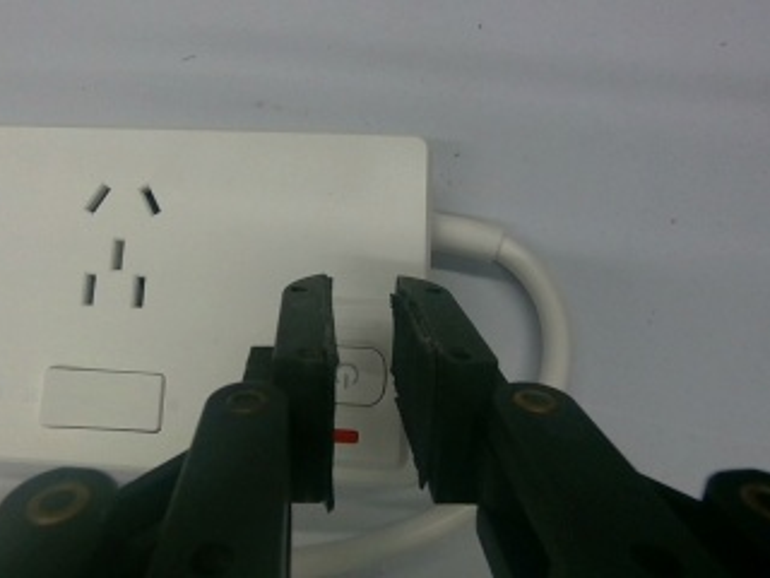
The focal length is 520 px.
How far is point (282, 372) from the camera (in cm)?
7.6
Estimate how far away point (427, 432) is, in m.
0.08
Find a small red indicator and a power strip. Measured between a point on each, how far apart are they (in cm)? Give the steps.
Small red indicator: pixel (347, 437), depth: about 11.7 cm
Power strip: pixel (54, 268), depth: about 12.9 cm
Gap in the image plane: about 8.2 cm
Depth gap = 12.9 - 11.7 = 1.2 cm
Distance = sqrt(gap in the image plane^2 + depth gap^2) = sqrt(8.2^2 + 1.2^2) = 8.3 cm
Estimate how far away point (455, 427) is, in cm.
7.5
